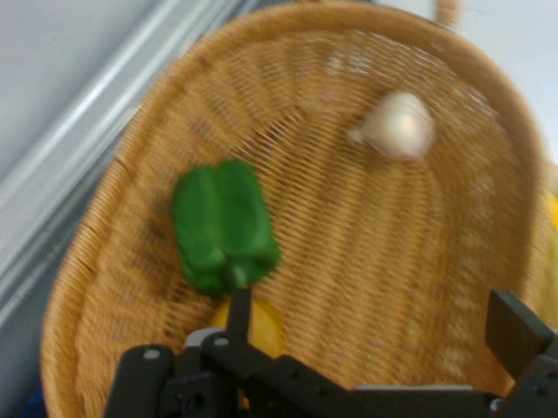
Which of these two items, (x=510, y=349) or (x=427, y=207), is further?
(x=427, y=207)

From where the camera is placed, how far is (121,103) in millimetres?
431

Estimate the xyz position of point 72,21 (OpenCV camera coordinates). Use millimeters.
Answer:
(-180, -163, 463)

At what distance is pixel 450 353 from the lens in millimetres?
333

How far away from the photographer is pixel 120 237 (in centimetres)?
34.8

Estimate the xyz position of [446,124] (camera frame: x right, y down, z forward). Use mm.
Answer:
(121, -60, 383)

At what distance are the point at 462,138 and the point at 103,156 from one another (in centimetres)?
27.0

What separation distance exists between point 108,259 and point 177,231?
5.3 cm

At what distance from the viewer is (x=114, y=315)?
13.47 inches

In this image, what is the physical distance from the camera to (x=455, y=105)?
1.235 feet

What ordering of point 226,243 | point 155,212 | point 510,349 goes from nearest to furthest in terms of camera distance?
1. point 510,349
2. point 226,243
3. point 155,212

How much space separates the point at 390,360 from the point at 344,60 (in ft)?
0.723

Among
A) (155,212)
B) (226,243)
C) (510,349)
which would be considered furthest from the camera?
(155,212)

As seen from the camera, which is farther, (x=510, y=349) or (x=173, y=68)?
(x=173, y=68)

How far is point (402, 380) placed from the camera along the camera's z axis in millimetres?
341

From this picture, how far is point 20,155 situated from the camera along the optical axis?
0.413 metres

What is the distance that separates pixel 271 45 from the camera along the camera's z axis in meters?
0.390

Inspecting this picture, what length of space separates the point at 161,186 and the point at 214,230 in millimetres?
75

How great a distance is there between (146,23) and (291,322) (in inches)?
11.36

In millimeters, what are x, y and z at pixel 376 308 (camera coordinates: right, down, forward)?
(66, 68, 359)

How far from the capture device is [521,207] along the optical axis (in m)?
0.324

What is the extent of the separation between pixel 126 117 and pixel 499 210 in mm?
286
